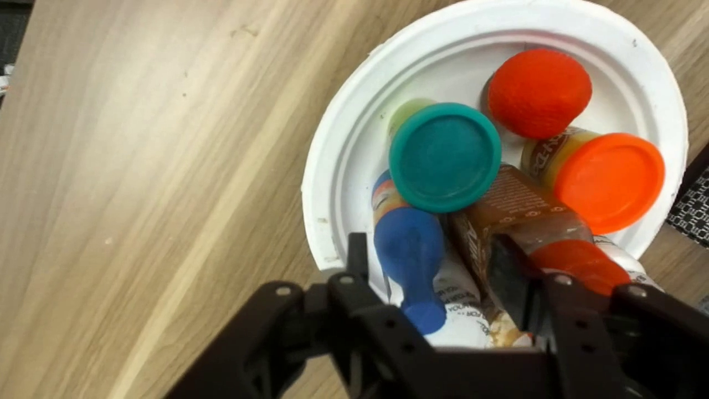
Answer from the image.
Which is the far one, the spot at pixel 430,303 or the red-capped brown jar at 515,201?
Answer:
red-capped brown jar at 515,201
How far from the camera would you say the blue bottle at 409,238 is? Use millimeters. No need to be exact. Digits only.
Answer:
180
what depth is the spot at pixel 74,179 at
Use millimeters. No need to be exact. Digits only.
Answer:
231
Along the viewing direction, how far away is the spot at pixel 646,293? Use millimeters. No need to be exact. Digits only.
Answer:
115
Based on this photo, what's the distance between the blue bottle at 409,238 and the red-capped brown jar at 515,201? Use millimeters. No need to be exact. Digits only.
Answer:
54
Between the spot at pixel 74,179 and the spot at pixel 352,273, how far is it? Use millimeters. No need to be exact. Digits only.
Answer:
194
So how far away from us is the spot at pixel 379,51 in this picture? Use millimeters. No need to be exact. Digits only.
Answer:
194
